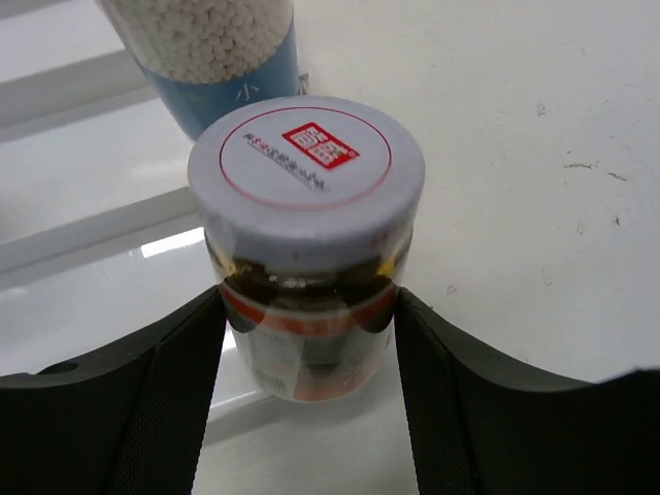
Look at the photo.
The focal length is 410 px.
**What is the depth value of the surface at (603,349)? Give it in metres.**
0.207 m.

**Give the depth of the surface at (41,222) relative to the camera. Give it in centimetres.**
21.6 cm.

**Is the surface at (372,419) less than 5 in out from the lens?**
No.

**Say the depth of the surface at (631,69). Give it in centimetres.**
23.9 cm.

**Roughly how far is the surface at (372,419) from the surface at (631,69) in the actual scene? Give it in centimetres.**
25.3 cm.

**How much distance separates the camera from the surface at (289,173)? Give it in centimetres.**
10.3 cm.

